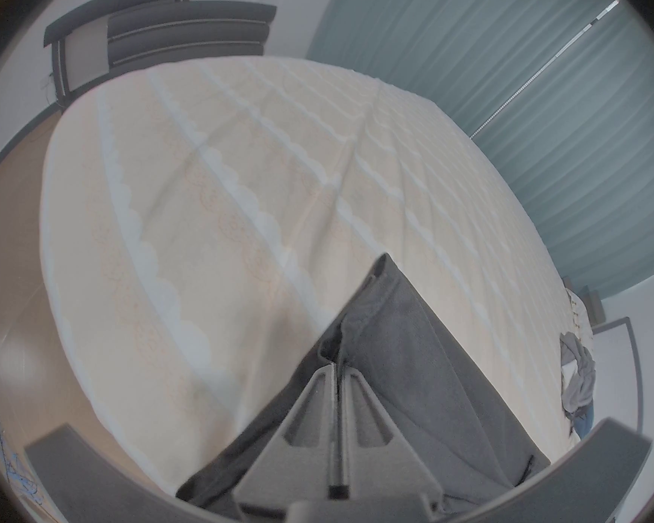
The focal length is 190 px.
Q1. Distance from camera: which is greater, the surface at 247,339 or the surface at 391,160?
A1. The surface at 391,160.

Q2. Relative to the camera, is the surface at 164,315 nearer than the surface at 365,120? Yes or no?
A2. Yes.

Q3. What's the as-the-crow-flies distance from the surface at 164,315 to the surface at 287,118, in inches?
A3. About 9.2 inches.

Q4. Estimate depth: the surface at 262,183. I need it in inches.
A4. About 5.7 inches.

